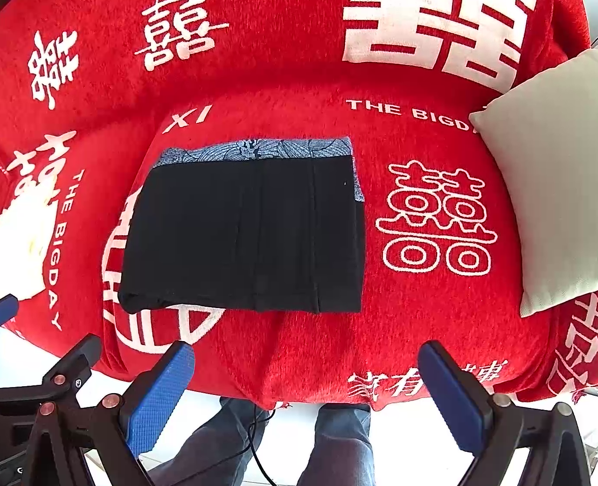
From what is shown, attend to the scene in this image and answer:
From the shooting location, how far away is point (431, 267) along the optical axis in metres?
0.32

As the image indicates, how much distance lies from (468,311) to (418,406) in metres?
0.65

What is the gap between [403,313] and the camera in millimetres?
311

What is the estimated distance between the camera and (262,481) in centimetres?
68.2

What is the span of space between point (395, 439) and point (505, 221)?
0.81 m

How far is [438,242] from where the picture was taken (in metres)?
0.33

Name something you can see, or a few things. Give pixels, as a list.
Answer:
- pale cushion (573, 179)
- thin black cable (260, 465)

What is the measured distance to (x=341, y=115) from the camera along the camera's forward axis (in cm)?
41.2

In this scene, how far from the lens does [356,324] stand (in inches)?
12.11

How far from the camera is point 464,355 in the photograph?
0.30 metres

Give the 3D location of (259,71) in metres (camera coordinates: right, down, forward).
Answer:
(-0.071, -0.304, 0.401)

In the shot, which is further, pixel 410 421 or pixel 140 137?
pixel 410 421

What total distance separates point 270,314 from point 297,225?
0.388 ft

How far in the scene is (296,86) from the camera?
436 millimetres

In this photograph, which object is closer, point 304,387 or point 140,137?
point 304,387

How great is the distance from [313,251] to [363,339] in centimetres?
13.5

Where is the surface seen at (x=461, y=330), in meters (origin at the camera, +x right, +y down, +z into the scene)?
(0.220, 0.115, 0.303)

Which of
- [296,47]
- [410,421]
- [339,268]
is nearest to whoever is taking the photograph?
[339,268]
